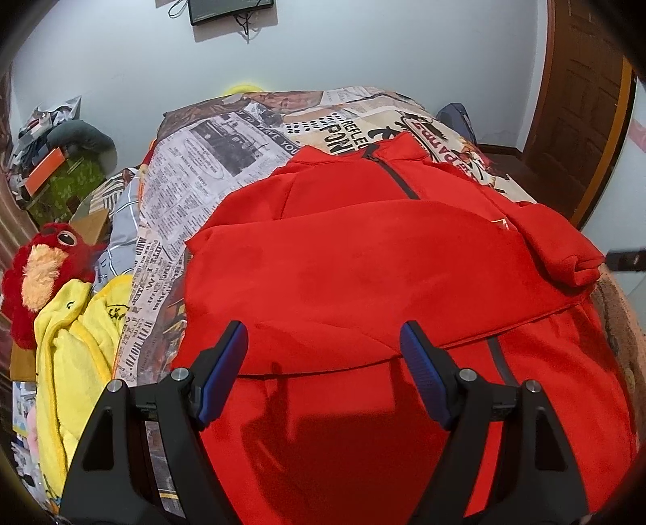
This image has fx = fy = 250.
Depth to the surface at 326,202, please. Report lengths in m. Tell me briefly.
Estimated at 0.269 metres.

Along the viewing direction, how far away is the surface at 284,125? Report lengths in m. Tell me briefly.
Maybe 0.451 metres.

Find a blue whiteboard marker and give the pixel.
I can't see the blue whiteboard marker here.

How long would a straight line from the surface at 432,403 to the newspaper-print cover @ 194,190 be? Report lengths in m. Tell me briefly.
Just about 0.411 metres.

